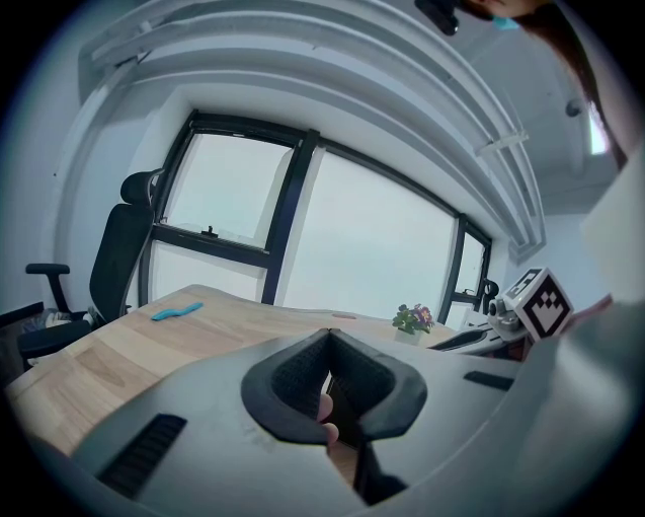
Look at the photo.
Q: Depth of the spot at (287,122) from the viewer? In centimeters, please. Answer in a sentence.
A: In camera coordinates, the spot at (287,122) has a depth of 78.6 cm.
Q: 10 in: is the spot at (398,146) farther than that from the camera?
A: Yes
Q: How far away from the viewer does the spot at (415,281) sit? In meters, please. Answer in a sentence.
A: Looking through the camera, the spot at (415,281) is about 1.206 m away.
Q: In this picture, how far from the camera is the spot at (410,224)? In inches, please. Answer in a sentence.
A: Seen from the camera, the spot at (410,224) lies at a depth of 45.0 in.
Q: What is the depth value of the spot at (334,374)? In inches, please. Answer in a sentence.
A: The spot at (334,374) lies at roughly 3.7 in from the camera.
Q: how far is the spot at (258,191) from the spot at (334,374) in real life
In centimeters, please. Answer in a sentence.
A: The real-world distance between the spot at (334,374) and the spot at (258,191) is approximately 101.7 cm.
